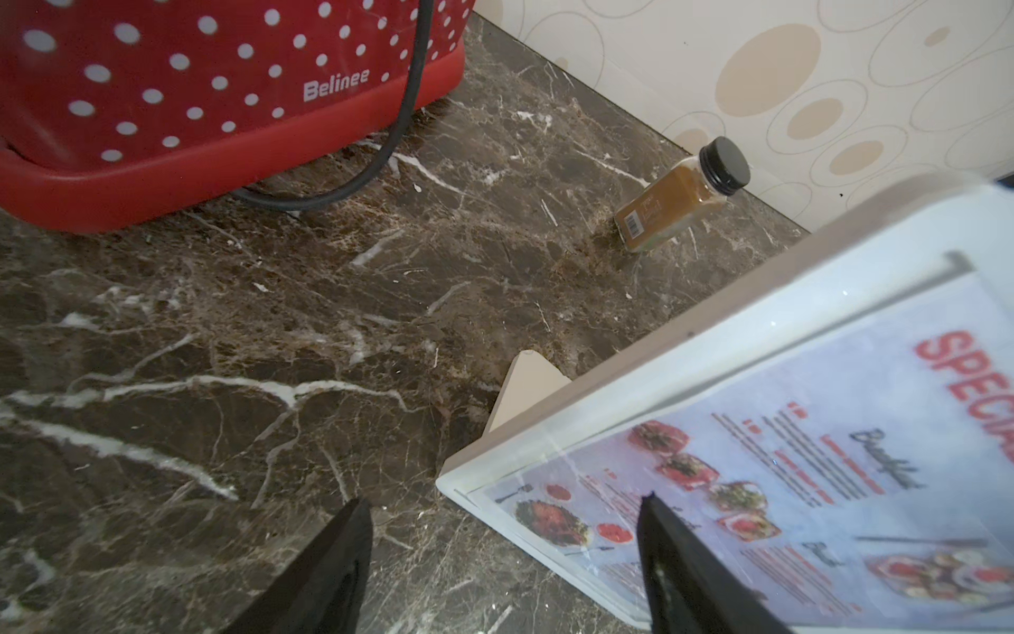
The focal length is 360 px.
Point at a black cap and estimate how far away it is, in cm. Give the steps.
Location: (723, 161)
Edges: (708, 143), (740, 188)
Apparent size = √((740 − 708)² + (188 − 143)²) = 55 px
Physical size ≈ 4.0 cm
Distance = focal length × physical size ÷ apparent size = 360 × 4.0 ÷ 55 = 26.2 cm
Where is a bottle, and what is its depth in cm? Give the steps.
Location: (692, 192)
Edges: (667, 174), (696, 219)
Apparent size = √((696 − 667)² + (219 − 174)²) = 54 px
Physical size ≈ 4.3 cm
Distance = focal length × physical size ÷ apparent size = 360 × 4.3 ÷ 54 = 28.7 cm
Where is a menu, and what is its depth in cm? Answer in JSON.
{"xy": [832, 467], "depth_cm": 9.4}
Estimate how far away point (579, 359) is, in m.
0.28
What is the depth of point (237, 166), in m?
0.18
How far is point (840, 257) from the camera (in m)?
0.07
